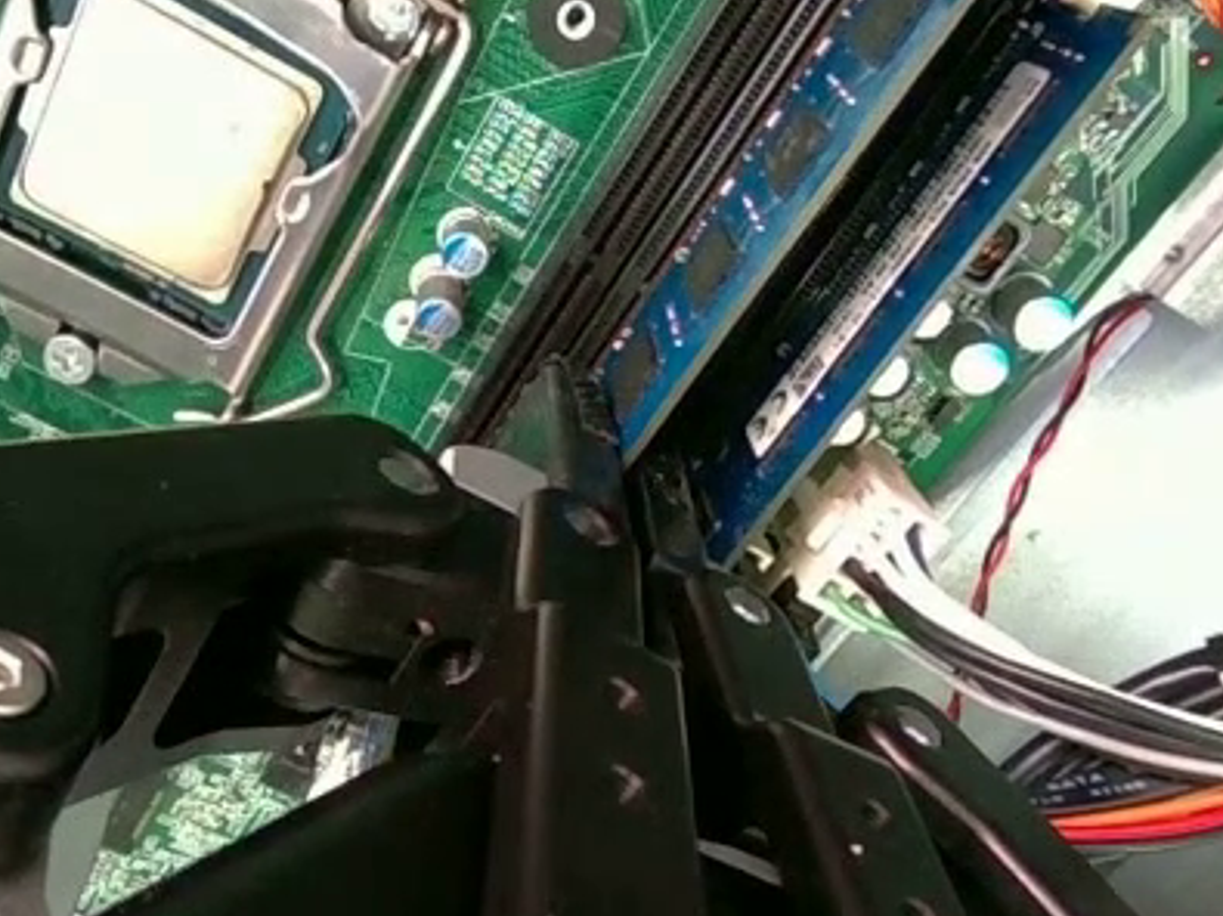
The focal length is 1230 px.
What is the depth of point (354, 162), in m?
0.153
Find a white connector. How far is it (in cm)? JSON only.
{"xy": [871, 533], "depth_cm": 15.9}
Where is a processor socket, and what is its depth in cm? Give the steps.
Position in the image: (168, 131)
Edge pixels: (5, 6), (382, 214)
Span in the image = sqrt((382 - 5)^2 + (214 - 6)^2) = 431 px
Real span ≈ 5.1 cm
Distance from the camera = focal length * real span / span in the image = 1230 * 5.1 / 431 = 14.6 cm
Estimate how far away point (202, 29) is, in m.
0.145
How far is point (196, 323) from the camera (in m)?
0.164
